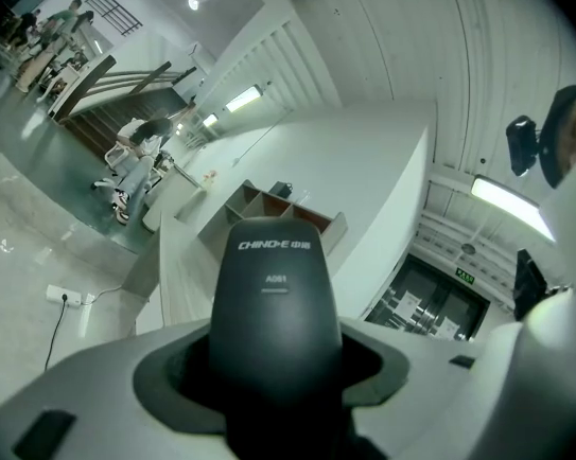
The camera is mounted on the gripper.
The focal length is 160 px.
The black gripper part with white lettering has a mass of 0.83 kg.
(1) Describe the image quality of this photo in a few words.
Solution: Slightly soft, with wide-angle distortion
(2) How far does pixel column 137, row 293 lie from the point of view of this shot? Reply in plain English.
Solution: I'd estimate 3.1 feet.
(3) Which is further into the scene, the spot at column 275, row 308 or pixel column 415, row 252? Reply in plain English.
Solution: Pixel column 415, row 252 is further.
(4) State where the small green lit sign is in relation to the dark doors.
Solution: Above the dark doors
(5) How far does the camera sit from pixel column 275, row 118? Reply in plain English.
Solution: Maybe 7.9 feet.
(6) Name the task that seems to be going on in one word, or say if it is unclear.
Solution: Unclear
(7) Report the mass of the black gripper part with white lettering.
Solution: The black gripper part has a mass of 0.83 kg.
